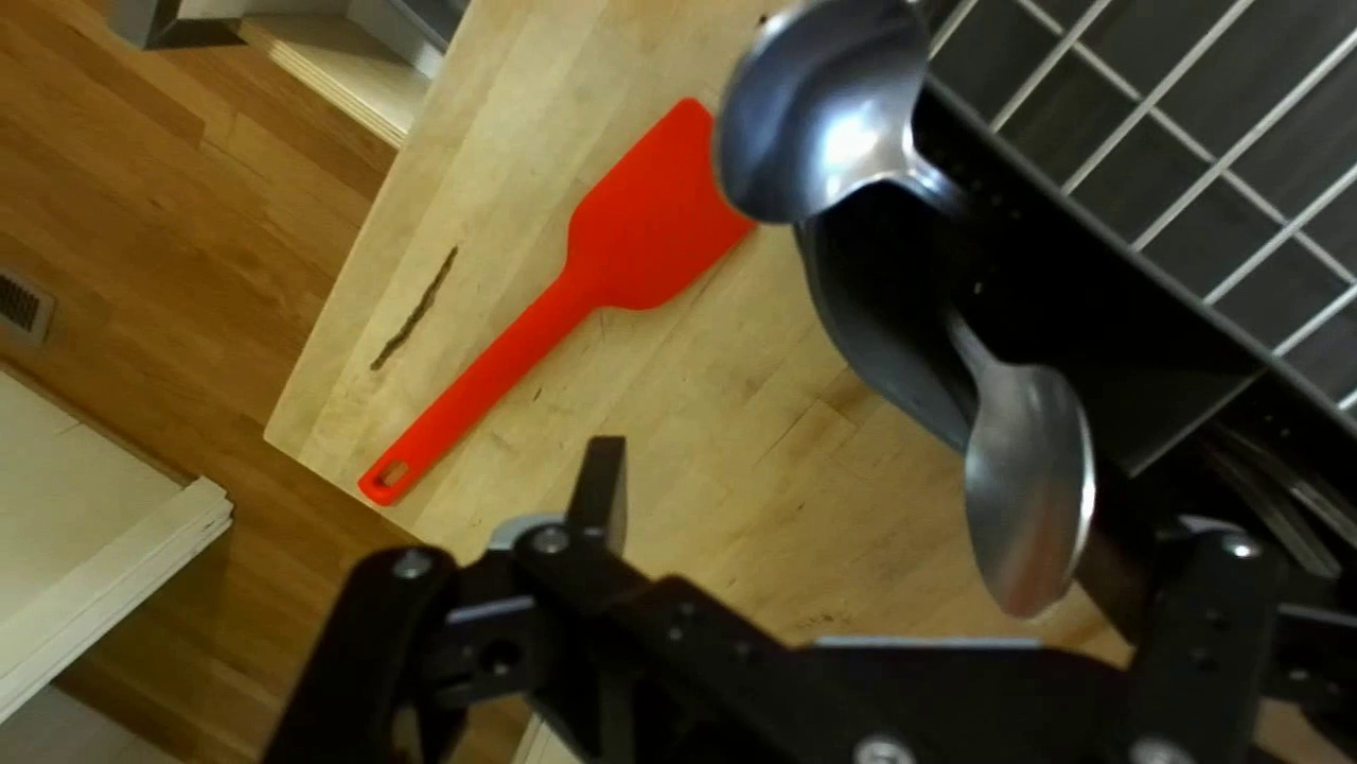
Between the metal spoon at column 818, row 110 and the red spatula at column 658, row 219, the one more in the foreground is the metal spoon.
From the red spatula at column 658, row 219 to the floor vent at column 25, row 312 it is 1794 mm.
